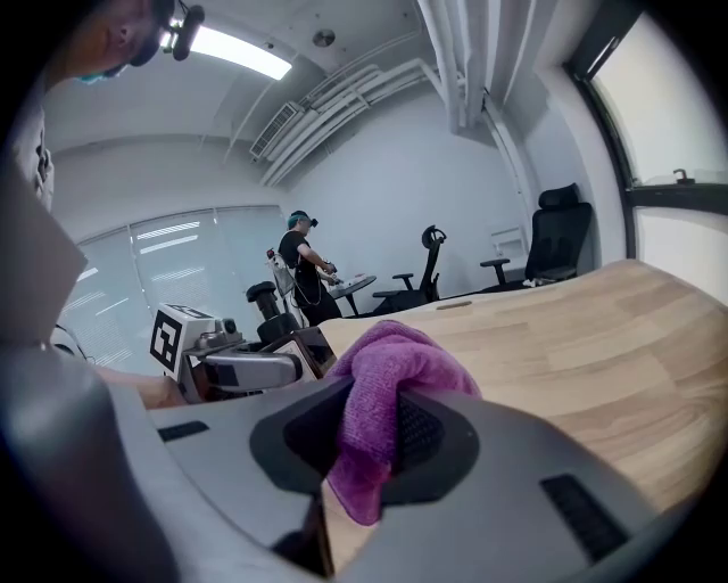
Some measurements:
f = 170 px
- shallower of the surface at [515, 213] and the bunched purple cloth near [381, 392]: the bunched purple cloth near [381, 392]
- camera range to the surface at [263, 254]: 224 cm
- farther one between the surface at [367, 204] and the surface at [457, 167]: the surface at [367, 204]
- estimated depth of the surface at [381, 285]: 244 cm
